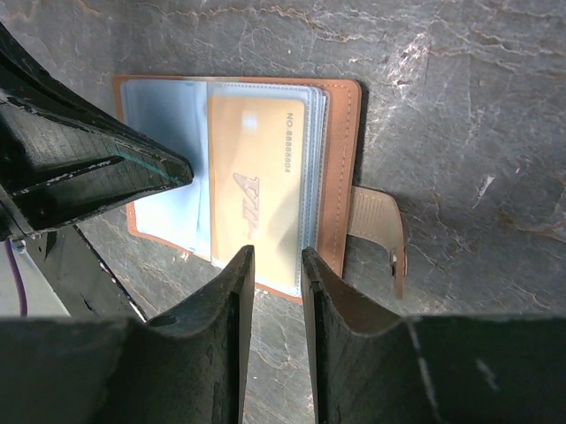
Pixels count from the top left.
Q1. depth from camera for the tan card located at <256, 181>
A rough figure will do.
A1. 0.16 metres

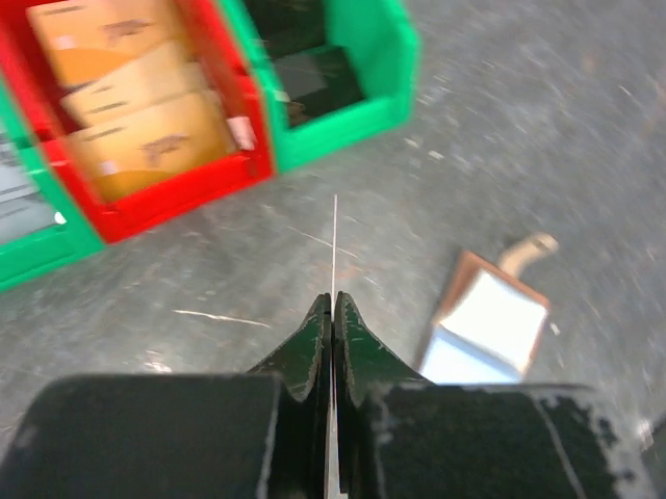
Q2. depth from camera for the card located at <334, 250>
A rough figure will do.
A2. 0.33 metres

